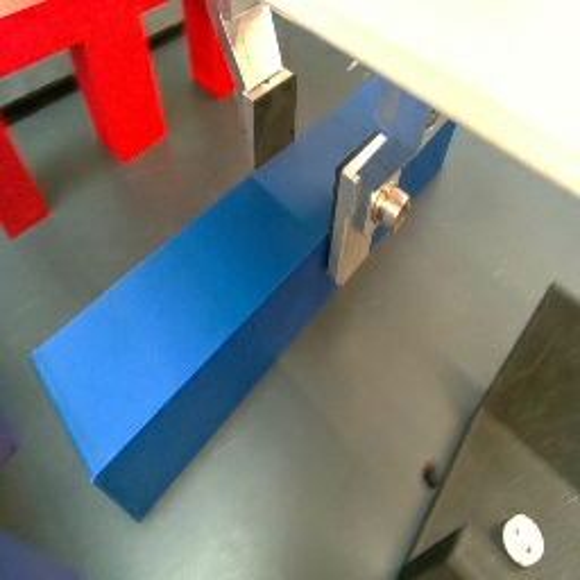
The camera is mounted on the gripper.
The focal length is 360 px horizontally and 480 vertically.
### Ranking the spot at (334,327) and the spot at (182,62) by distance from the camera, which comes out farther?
the spot at (182,62)

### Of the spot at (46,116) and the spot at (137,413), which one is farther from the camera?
the spot at (46,116)

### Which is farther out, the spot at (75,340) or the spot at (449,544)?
the spot at (75,340)

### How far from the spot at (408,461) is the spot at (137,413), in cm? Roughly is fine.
about 9cm

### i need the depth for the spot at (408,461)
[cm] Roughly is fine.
about 12cm

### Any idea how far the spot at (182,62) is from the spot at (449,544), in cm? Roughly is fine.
about 27cm

